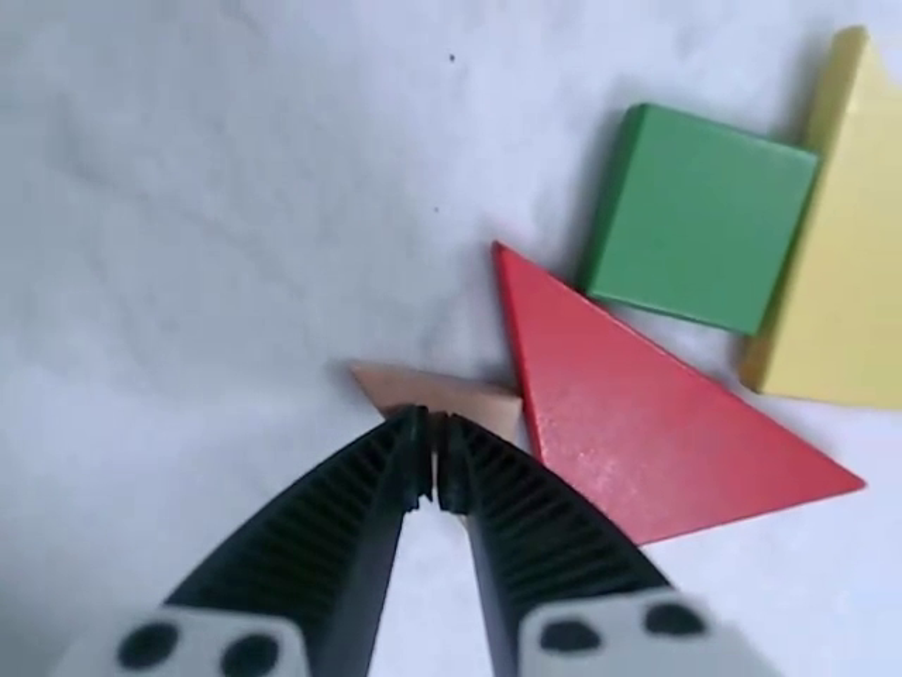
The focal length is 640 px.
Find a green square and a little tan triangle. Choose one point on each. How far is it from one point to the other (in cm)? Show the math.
Green square: pixel (698, 217), depth ~ 11.4 cm
Little tan triangle: pixel (444, 399), depth ~ 12.4 cm
Offset in the image plane ~ 5.6 cm
Depth offset = 12.4 - 11.4 = 1.0 cm
Straight-line distance = sqrt(offset in the image plane**2 + depth offset**2) = sqrt(5.6**2 + 1.0**2) = 5.7 cm
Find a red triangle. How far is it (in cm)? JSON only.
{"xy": [649, 439], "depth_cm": 12.7}
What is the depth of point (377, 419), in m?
0.13
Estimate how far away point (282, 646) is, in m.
0.07
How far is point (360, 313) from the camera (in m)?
0.12
